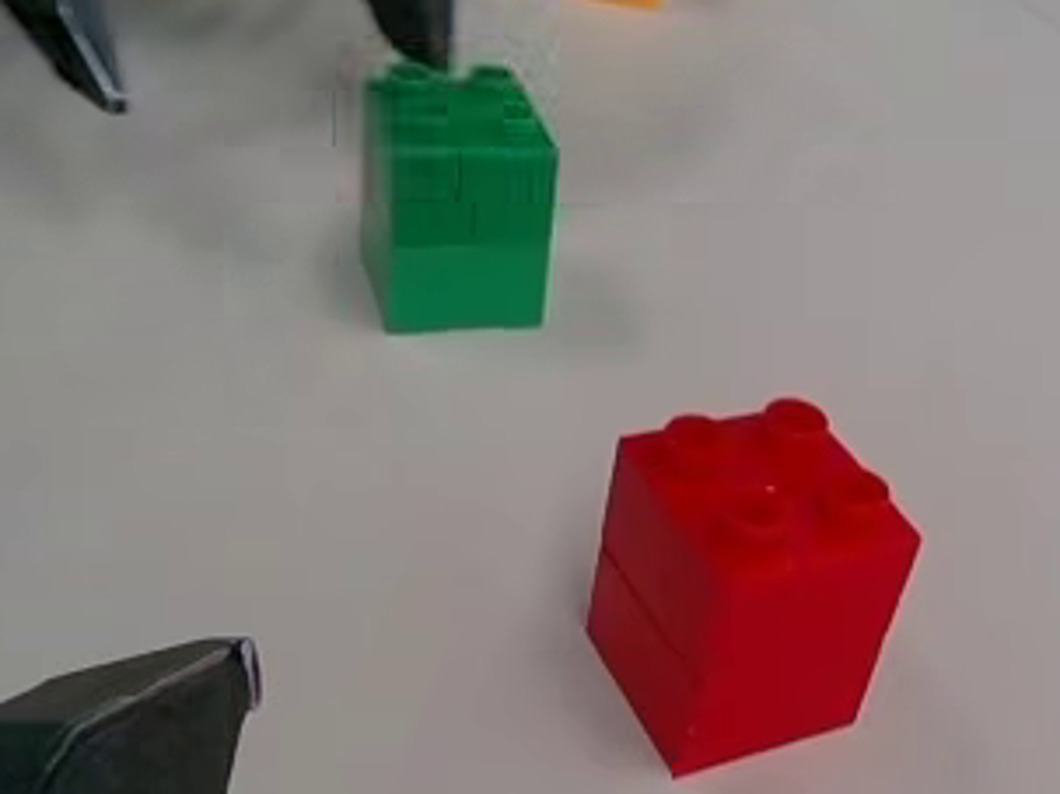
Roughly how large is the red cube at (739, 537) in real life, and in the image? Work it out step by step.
Real size ≈ 4.7 cm
Edges: (703, 417), (801, 738)
Size in the image = √((801 - 703)² + (738 - 417)²) = 336 px
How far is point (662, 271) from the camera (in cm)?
28.7
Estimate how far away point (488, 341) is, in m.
0.259
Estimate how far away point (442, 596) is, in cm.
20.8
